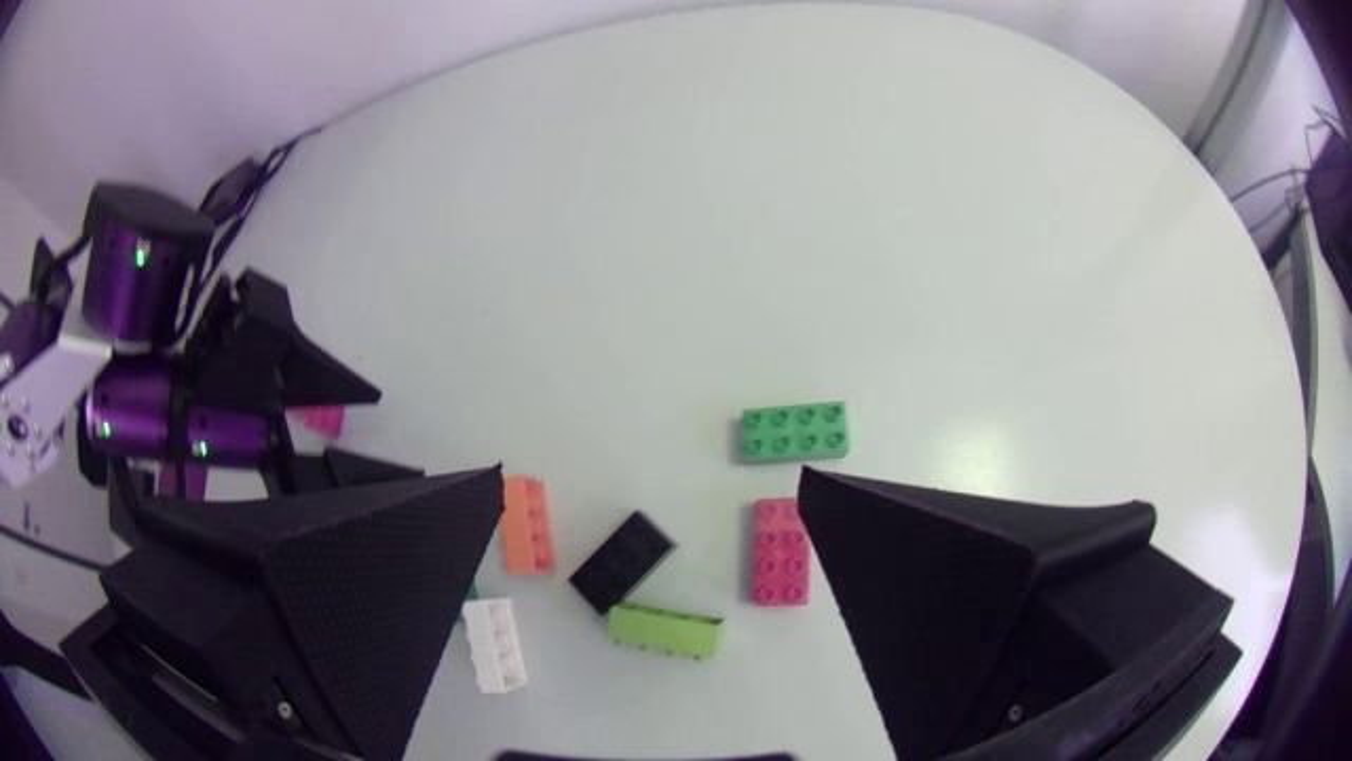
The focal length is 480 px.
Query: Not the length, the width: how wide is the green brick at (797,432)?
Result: 32 mm
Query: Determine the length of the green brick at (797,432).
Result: 67 mm
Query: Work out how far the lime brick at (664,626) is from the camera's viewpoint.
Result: 232 mm
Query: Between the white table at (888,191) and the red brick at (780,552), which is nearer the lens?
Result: The red brick
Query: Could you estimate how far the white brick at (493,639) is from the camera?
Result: 251 mm
